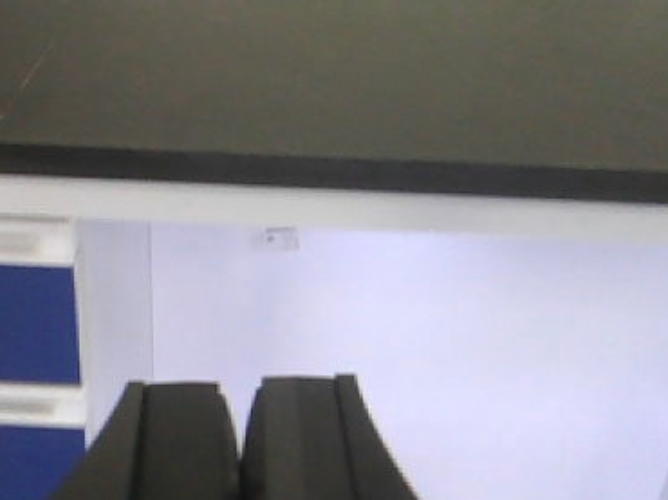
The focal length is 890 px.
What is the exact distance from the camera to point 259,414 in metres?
0.112

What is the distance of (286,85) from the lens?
63.4 centimetres

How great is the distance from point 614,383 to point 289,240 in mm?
416

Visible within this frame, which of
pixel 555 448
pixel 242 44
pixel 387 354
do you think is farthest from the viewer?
pixel 555 448

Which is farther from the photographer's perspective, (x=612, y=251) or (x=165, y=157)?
(x=612, y=251)

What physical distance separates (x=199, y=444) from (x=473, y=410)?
1026mm

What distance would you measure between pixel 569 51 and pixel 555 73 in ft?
0.186

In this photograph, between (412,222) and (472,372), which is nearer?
(412,222)

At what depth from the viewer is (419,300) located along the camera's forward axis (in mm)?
1018

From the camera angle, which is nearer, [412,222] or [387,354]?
[412,222]

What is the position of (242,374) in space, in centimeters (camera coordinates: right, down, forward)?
(-10.8, 14.9, 106.9)

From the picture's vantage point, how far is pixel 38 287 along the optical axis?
1.981ft

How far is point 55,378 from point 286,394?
0.575 m

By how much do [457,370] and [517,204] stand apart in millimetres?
535

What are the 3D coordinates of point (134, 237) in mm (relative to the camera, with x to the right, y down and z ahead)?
(-193, -12, 856)

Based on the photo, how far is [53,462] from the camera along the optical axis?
685 millimetres

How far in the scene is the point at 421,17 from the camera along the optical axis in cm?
79.0

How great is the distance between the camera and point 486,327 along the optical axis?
3.409 ft

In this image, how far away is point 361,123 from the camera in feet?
1.932

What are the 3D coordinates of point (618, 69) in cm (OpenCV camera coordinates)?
(21.8, -14.0, 71.8)

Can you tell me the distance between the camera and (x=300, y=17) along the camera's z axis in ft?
2.530

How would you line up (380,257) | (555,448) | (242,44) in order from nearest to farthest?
(242,44), (380,257), (555,448)

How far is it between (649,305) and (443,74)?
1.560 ft
